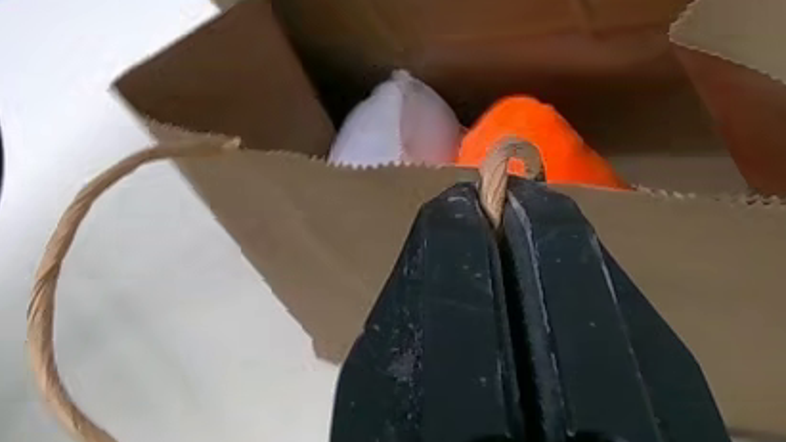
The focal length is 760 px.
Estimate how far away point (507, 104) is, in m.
0.277
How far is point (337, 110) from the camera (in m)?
0.325
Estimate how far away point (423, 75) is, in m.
0.308
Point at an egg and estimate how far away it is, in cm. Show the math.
Location: (396, 123)
Endpoints: (347, 117), (456, 117)
Apparent size = 456 − 347 = 109 px
Real size ≈ 4.4 cm
Distance = focal length × real size / apparent size = 760 × 4.4 / 109 = 30.7 cm
